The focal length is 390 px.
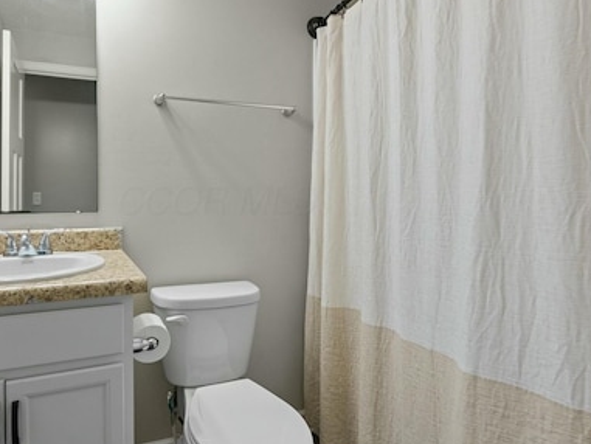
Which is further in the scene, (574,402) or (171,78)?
(171,78)

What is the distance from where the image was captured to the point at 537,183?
3.41 feet

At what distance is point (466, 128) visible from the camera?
1.18 meters

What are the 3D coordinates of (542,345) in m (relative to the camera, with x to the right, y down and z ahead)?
(0.55, 0.28, 1.07)

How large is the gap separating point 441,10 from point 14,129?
1.52 m

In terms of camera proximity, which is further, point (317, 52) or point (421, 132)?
point (317, 52)

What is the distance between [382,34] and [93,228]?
4.31ft

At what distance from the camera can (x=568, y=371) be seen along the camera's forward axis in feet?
3.36

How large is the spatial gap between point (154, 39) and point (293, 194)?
937 millimetres

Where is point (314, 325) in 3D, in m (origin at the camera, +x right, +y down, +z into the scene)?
(0.06, 0.46, 1.84)

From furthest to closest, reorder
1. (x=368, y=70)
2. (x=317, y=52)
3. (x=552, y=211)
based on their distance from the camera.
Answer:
(x=317, y=52) > (x=368, y=70) > (x=552, y=211)

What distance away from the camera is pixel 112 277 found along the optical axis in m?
0.98

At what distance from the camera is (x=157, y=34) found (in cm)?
149

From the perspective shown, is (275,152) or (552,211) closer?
(552,211)

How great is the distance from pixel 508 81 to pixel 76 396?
137cm

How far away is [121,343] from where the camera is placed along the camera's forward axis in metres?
0.99

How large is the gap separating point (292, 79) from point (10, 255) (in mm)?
1421

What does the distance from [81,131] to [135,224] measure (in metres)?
0.43

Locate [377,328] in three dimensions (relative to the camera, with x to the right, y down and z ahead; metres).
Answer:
(0.27, 0.38, 1.52)

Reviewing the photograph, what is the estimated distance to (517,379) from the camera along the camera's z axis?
1.11 metres

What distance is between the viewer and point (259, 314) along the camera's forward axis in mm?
1823

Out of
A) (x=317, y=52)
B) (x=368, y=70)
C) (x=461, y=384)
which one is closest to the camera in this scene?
(x=461, y=384)

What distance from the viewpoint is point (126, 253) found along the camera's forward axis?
57.7 inches
